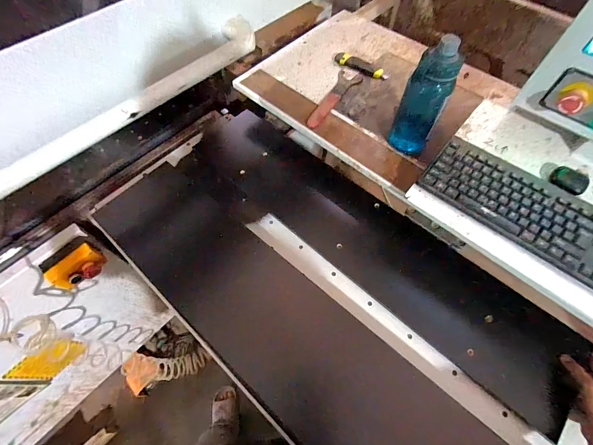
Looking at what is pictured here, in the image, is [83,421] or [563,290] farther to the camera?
[83,421]

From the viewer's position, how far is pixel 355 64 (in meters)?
0.799

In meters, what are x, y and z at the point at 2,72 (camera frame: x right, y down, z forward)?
(-0.425, -0.216, 0.417)

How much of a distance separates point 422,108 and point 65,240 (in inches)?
34.32

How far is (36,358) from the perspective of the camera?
2.806 feet

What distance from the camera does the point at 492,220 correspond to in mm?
529

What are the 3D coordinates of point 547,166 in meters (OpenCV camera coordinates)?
(0.493, -0.110, 0.567)

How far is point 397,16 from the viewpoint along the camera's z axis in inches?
45.68

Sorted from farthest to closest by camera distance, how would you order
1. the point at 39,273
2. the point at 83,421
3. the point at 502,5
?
1. the point at 83,421
2. the point at 502,5
3. the point at 39,273

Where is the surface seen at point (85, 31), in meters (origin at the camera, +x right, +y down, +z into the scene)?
(-0.335, -0.302, 0.458)

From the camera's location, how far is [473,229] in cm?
53.8

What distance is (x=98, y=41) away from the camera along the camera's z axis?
47.6 centimetres

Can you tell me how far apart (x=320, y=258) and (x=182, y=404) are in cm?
111.7

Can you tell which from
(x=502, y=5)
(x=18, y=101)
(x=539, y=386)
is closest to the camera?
(x=18, y=101)

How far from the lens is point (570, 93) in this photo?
49.4cm

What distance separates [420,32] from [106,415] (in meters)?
2.050

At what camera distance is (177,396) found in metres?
1.305

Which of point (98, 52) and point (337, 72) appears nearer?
point (98, 52)

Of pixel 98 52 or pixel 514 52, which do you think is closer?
pixel 98 52

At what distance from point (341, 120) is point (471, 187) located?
1.083 ft

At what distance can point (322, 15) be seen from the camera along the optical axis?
112.5 centimetres

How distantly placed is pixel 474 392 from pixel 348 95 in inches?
28.16

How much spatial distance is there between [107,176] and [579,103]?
1.053m
